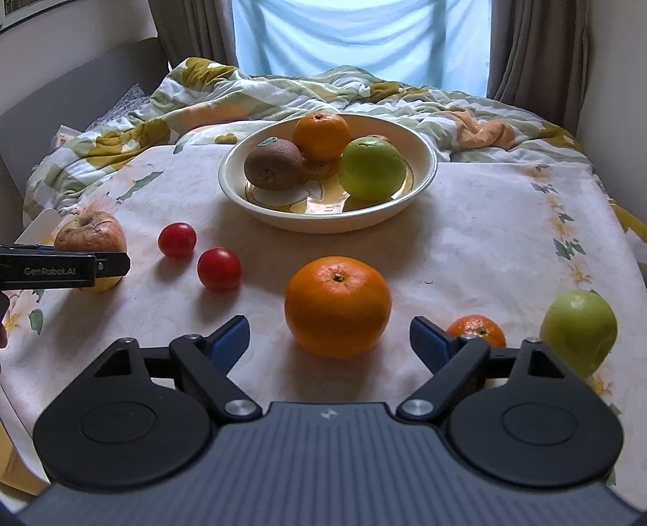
(1) With an aperture of 0.09 meters, is the gripper wide enough for the fuzzy brown kiwi? Answer yes or no.
Solution: Yes
(2) With the fuzzy brown kiwi as the goal, is the required motion of the green apple to the left or to the right in the image?
Solution: Left
